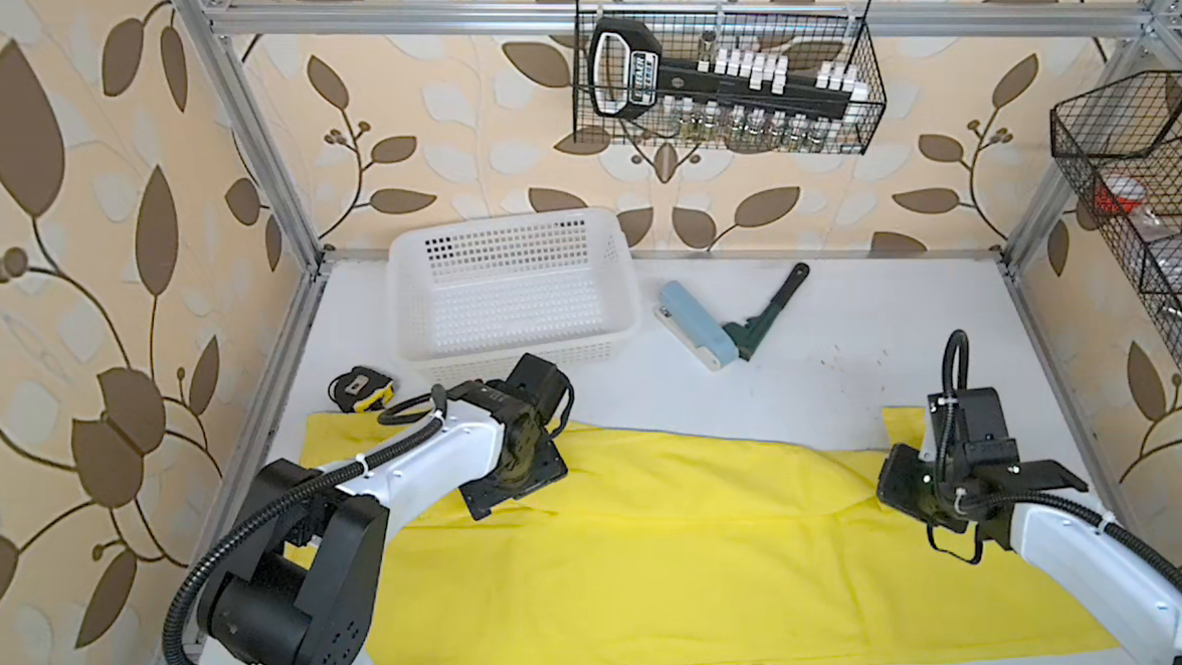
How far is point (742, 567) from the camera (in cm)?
90.3
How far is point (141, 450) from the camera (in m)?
0.85
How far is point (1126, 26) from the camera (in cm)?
93.3
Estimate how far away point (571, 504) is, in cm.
92.8
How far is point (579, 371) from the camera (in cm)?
105.4
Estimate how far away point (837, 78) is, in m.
0.83
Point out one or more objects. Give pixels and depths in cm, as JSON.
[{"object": "black socket set rail", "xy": [629, 72], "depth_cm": 86.6}, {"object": "red item in wire basket", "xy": [1126, 194], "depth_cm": 82.4}, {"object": "green pipe wrench", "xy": [749, 334], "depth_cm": 110.9}]
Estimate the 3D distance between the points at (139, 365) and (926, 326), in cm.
106.6
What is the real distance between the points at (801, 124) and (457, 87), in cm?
47.4
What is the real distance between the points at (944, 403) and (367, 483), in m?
0.52
